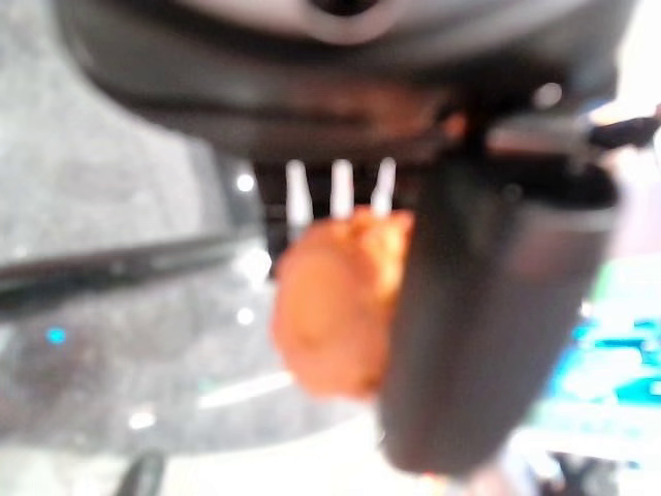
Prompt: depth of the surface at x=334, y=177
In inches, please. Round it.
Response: about 5 in

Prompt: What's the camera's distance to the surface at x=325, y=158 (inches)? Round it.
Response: about 3 in

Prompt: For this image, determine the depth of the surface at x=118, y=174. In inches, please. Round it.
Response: about 20 in

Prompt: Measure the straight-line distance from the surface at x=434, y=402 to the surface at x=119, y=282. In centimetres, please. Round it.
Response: about 24 cm

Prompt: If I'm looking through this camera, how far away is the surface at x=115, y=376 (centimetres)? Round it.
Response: about 49 cm

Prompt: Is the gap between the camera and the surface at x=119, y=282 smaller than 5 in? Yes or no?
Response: no

